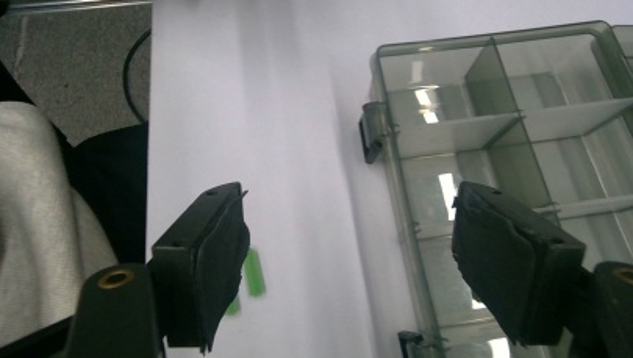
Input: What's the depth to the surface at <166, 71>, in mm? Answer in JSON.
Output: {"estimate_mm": 226}
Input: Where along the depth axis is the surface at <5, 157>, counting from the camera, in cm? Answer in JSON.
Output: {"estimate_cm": 22.5}
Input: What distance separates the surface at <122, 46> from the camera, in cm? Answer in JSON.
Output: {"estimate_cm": 100.7}
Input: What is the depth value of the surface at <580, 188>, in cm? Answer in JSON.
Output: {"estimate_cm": 19.6}
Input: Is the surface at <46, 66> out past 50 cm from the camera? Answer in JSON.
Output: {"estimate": true}
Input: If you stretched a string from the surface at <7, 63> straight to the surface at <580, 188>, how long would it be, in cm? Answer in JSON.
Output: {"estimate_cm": 136.0}
